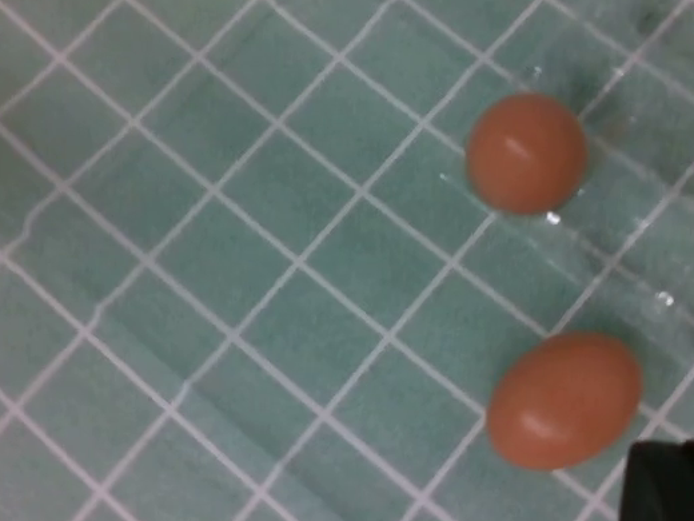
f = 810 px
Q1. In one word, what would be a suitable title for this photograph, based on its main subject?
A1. Eggs

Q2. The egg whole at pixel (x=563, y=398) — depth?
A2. 26.8 centimeters

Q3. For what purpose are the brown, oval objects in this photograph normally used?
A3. Cooking and eating

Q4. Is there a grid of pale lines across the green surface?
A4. Yes, there is.

